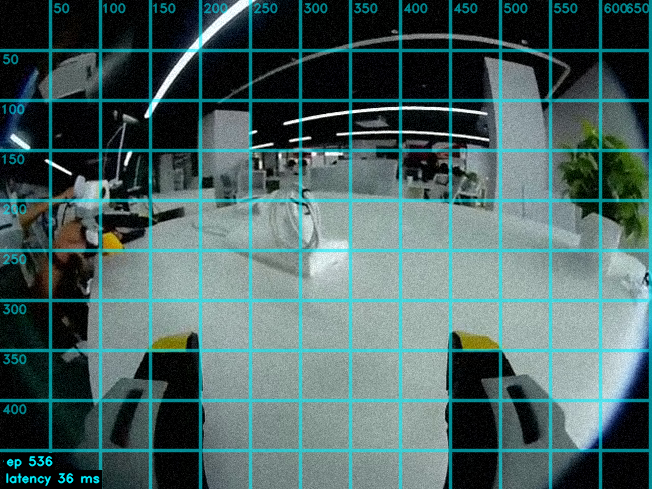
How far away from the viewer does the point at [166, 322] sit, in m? About 0.16 metres.
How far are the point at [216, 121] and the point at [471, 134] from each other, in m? About 5.21 metres.
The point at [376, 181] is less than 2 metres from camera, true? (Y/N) Y.
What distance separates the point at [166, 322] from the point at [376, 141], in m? About 4.97 metres.
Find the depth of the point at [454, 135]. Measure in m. About 3.43 metres.
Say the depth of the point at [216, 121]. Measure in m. About 3.56 metres.
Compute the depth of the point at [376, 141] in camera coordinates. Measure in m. About 4.33 metres.
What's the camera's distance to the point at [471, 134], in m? About 3.13 metres.
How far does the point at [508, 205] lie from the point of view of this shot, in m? About 1.77 metres.
